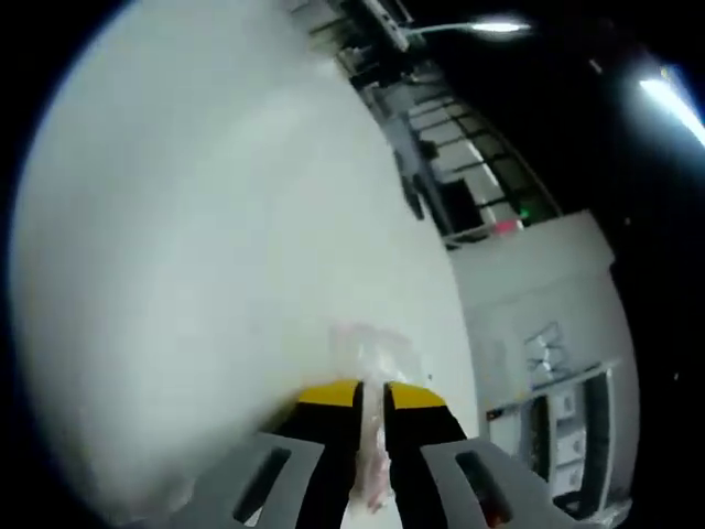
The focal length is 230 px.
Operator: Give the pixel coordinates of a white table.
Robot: column 198, row 220
